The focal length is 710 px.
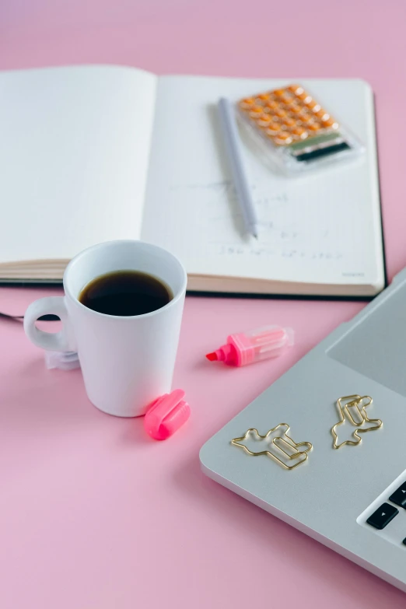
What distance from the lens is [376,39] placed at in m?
1.11

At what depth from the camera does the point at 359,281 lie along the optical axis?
0.68 meters

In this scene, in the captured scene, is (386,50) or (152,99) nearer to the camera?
(152,99)

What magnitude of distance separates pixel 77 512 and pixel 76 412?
9 centimetres

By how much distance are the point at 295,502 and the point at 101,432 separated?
0.17m

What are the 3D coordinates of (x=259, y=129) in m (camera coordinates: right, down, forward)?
(0.07, -0.21, 0.85)

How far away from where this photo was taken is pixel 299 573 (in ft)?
1.54

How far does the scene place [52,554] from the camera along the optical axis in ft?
1.57

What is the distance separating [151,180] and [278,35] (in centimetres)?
47

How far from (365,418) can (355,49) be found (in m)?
0.73

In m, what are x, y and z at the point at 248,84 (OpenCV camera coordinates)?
(0.06, -0.29, 0.93)

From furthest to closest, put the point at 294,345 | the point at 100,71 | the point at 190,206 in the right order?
1. the point at 100,71
2. the point at 190,206
3. the point at 294,345

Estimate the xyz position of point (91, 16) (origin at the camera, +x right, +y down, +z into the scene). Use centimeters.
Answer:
(-18, -47, 116)

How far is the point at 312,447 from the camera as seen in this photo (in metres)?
0.52

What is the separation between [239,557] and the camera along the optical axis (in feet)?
1.57

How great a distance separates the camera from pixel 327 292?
0.69m

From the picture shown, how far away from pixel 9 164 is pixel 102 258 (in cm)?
27

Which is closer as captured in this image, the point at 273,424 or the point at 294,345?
the point at 273,424

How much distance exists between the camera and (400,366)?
589 mm

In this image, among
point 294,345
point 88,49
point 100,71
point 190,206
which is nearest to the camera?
point 294,345

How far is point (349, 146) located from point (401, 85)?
245 millimetres

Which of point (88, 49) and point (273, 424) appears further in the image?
point (88, 49)

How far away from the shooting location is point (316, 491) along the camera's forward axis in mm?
493
